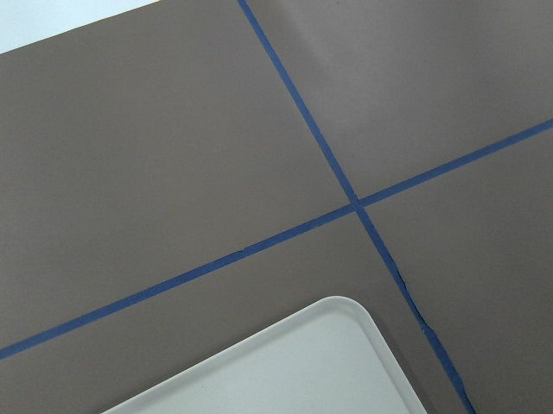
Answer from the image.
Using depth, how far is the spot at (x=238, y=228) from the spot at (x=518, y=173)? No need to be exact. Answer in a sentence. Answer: From the spot at (x=238, y=228) to the spot at (x=518, y=173) it is 31 cm.
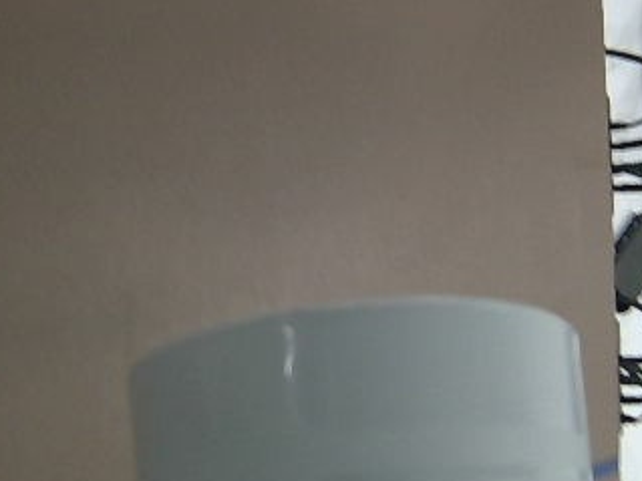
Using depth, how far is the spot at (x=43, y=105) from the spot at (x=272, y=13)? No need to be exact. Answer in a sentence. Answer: From the spot at (x=43, y=105) to the spot at (x=272, y=13) it is 12 cm.
